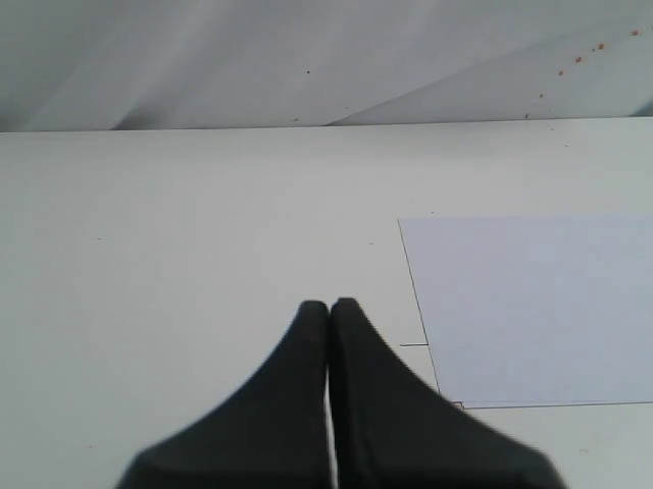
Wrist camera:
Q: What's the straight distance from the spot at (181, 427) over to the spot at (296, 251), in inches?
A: 7.3 inches
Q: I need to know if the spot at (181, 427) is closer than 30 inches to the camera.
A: Yep
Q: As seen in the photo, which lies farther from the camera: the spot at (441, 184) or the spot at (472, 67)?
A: The spot at (472, 67)
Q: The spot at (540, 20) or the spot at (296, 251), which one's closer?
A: The spot at (296, 251)
